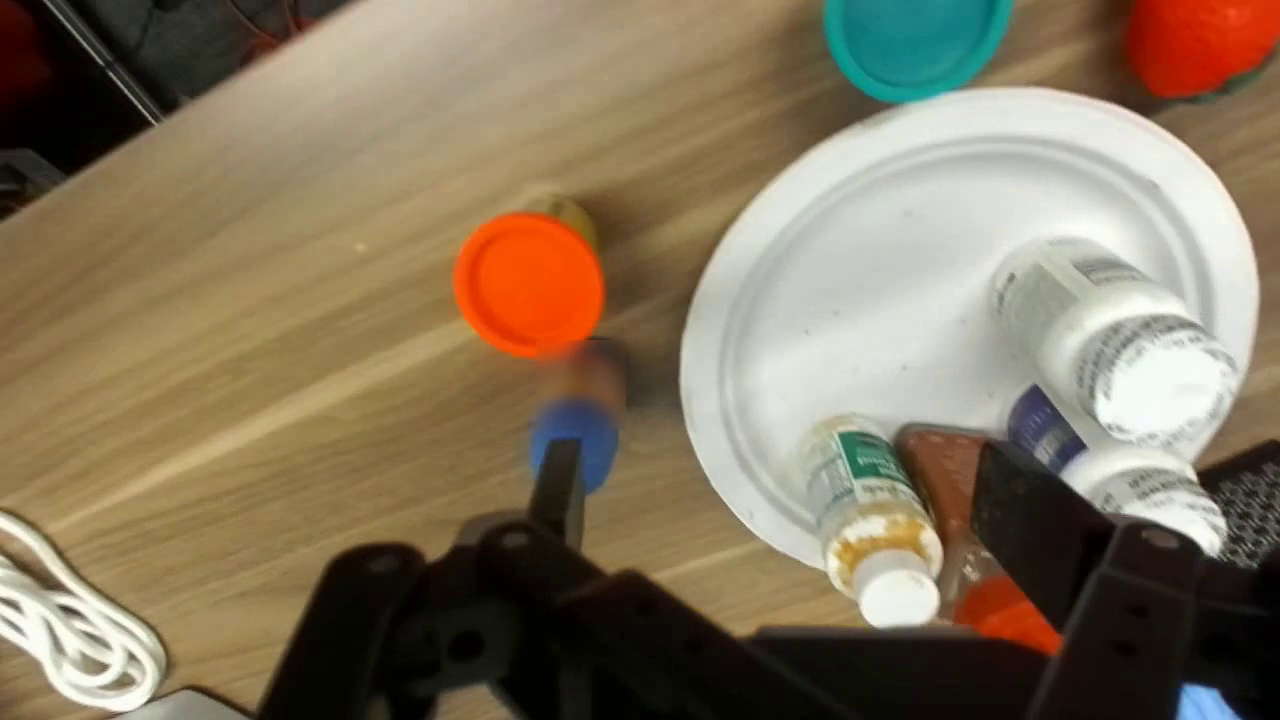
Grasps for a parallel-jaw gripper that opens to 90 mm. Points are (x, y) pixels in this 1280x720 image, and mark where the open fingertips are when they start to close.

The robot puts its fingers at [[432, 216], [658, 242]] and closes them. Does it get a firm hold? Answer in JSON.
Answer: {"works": true}

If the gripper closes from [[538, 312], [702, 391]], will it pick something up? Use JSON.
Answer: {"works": false, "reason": "finger_hits_object"}

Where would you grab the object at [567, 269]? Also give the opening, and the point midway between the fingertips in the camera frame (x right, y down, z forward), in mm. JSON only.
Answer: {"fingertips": [[456, 211], [629, 307]], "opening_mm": 73, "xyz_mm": [-37, -39, 275]}

